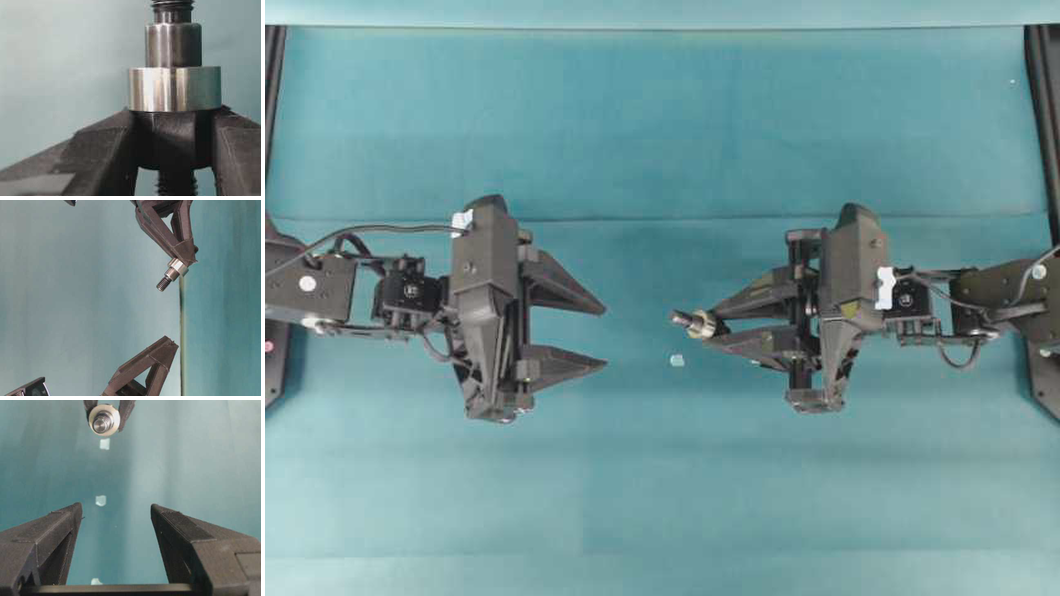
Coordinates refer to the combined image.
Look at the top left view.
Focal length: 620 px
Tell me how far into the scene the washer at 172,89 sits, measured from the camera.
0.140 meters
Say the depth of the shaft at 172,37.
0.147 meters
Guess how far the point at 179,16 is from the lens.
0.149 meters
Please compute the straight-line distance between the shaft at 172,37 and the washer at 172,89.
0.014 meters
